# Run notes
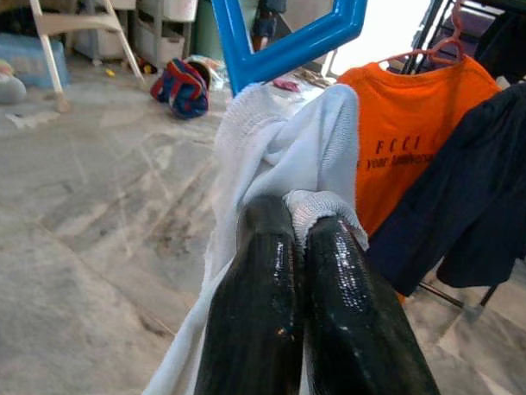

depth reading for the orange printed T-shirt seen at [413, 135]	0.67 m.
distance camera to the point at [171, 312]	0.94 m.
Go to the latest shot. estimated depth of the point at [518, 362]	1.10 m.
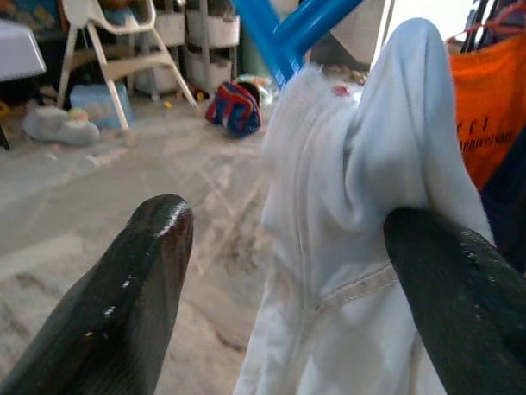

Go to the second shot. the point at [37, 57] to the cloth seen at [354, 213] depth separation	0.33 m.
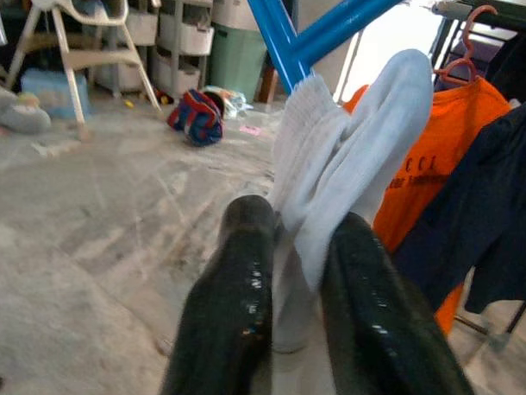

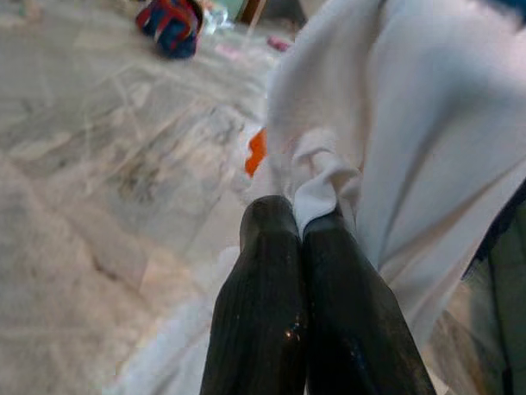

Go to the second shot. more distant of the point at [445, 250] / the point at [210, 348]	The point at [210, 348].
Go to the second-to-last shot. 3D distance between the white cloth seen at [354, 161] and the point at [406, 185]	0.68 m.
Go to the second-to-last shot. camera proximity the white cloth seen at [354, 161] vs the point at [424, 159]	The white cloth seen at [354, 161].
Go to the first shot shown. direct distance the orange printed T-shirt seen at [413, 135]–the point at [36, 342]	0.95 m.
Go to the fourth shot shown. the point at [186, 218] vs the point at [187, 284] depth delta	0.15 m.
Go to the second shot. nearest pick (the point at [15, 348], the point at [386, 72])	The point at [386, 72].
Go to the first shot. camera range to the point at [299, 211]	0.08 m.
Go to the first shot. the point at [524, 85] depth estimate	0.54 m.
